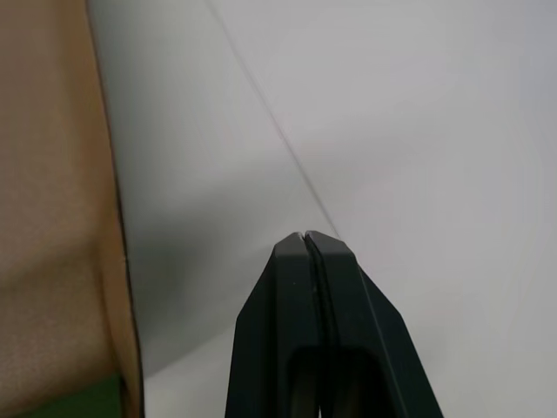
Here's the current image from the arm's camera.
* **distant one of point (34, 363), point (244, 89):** point (244, 89)
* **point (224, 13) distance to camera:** 14.8 centimeters
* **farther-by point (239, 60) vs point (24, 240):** 4.4 centimeters
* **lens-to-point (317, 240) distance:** 8.2 centimeters
